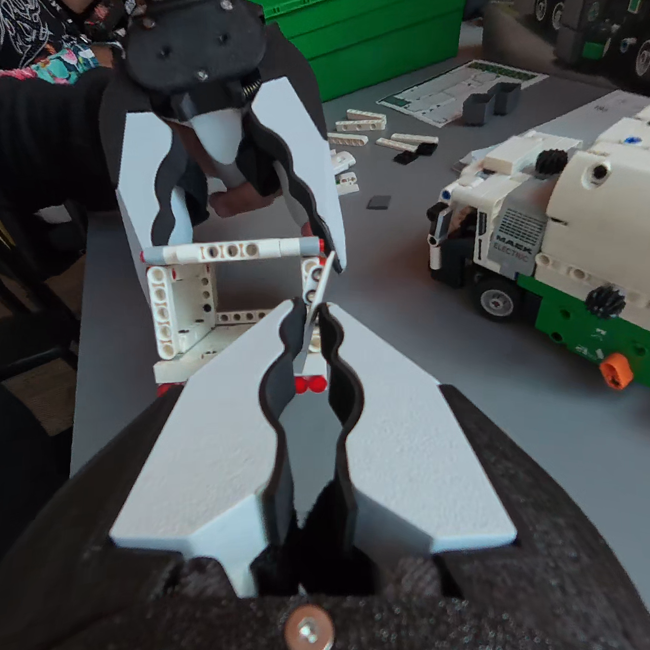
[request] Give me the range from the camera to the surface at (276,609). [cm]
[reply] Roughly 4.9 cm from the viewpoint.
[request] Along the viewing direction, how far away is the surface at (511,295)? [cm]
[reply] Around 22.2 cm.
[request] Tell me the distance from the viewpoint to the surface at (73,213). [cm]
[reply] 76.4 cm, roughly.
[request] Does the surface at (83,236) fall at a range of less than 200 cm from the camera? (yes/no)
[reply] yes
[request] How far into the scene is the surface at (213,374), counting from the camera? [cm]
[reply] Its depth is about 9.7 cm.
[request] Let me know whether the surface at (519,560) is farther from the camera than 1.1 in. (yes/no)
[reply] yes
